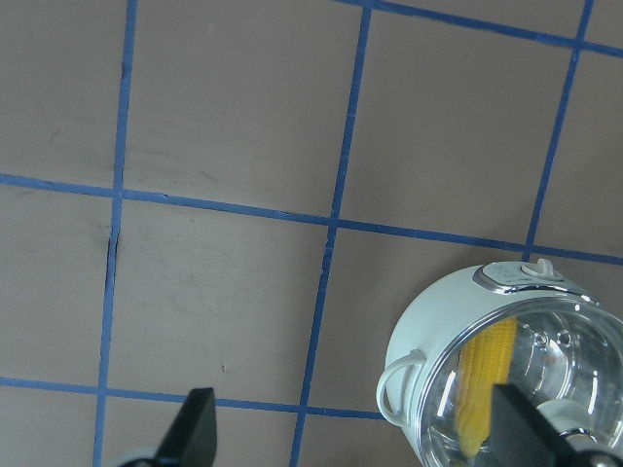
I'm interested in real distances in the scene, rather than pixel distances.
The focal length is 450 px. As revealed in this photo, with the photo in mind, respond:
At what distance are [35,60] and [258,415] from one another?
0.470 metres

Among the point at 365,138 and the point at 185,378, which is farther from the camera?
the point at 185,378

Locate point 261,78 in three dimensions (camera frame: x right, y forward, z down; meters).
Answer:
(-0.058, 0.484, -0.166)

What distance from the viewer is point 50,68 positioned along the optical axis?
0.464 m

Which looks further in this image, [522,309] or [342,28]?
[342,28]

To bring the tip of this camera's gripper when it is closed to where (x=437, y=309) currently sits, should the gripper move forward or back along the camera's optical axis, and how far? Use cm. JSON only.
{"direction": "forward", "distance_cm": 30.2}

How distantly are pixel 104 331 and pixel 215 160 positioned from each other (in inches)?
9.37

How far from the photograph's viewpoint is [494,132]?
1.698 feet

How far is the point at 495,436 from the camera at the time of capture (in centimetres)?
14.1

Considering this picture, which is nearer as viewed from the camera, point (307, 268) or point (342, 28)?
point (342, 28)

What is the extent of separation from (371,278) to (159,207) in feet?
0.843

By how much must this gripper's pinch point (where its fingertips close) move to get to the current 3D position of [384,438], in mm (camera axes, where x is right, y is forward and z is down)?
(77, 420, 207)

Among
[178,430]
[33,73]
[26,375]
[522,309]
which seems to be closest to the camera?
[178,430]

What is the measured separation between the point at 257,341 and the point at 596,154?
18.14 inches

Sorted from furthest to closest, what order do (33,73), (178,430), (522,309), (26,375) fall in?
(26,375)
(33,73)
(522,309)
(178,430)

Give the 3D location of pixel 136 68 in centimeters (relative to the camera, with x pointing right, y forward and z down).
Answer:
(-18.8, 47.1, -17.2)

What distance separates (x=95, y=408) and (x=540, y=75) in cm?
64.9

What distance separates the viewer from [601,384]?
0.479 metres

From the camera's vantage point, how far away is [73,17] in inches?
17.98

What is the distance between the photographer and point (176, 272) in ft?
1.694

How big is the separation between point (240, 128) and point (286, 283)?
0.603 ft

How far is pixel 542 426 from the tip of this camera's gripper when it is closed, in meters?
0.065

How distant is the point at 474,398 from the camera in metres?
0.481

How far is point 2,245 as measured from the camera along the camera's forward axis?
493 millimetres

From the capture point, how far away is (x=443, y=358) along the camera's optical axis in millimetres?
412

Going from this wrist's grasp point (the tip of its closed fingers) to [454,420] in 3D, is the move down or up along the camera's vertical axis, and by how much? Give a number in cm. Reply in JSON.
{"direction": "down", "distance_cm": 14.6}

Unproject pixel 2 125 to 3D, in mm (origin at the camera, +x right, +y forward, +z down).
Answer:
(-329, 470, -112)
